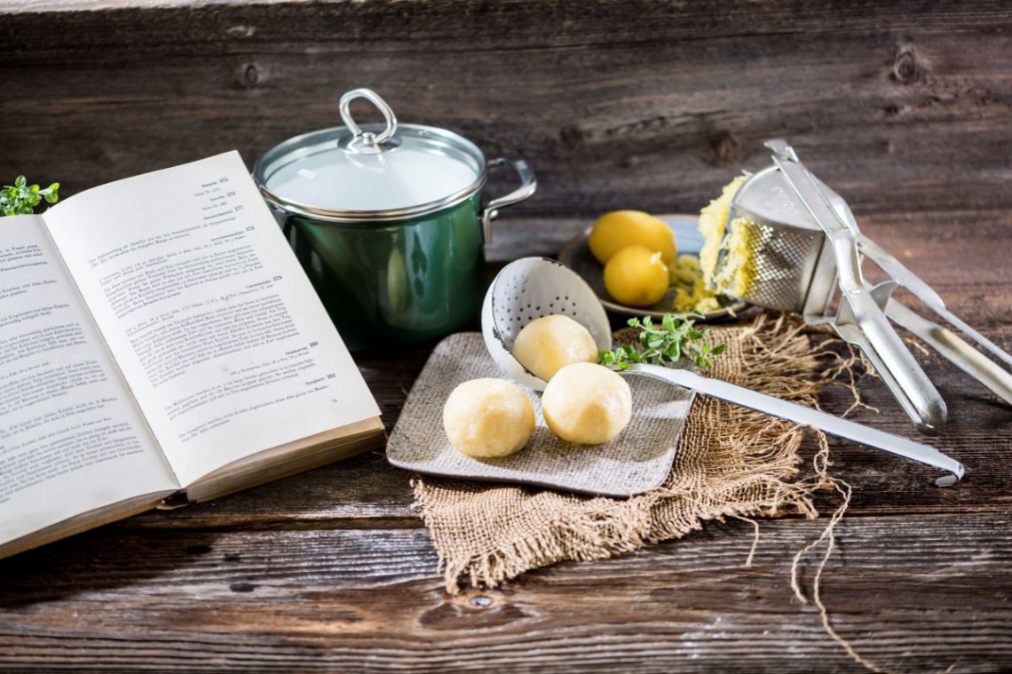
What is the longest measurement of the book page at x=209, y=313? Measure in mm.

208 mm.

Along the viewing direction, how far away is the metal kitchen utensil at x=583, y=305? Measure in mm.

1017 mm.

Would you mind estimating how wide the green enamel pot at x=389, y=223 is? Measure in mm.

180 mm.

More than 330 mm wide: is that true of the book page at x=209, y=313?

No.

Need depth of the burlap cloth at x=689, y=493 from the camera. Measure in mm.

877 mm.

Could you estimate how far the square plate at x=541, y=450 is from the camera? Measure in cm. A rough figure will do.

92 cm.

